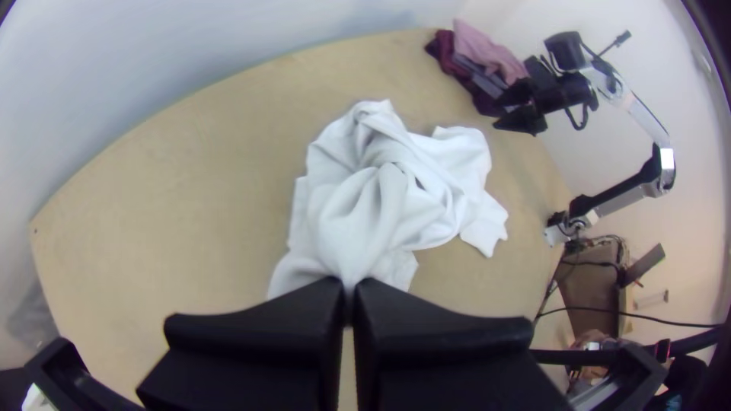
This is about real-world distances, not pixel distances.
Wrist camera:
[INFO] spatial distance the spot at 183,345 to the spot at 203,235: 312 mm
[INFO] spatial distance the spot at 289,205 to the spot at 322,120: 157 mm
[INFO] spatial distance the spot at 244,296 to the spot at 525,122: 493 mm
[INFO] closer to viewer the spot at 269,224 vs the spot at 322,120: The spot at 269,224
